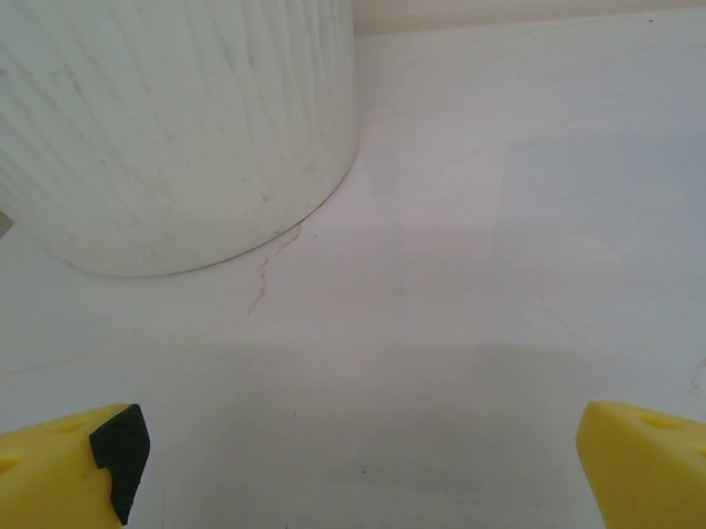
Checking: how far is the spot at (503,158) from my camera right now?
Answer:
The camera is 25.8cm from the spot at (503,158).
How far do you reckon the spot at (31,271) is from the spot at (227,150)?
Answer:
That's roughly 15.7cm.
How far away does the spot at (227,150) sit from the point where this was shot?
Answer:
I'd say 18.0cm.
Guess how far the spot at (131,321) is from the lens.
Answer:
Close to 21.3cm.
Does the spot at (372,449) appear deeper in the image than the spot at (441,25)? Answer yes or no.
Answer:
No
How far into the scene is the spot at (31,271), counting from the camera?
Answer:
Looks like 24.7cm.
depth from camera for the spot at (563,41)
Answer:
About 34.4cm from the camera.
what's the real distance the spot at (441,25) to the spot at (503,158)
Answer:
Just about 20.3cm.
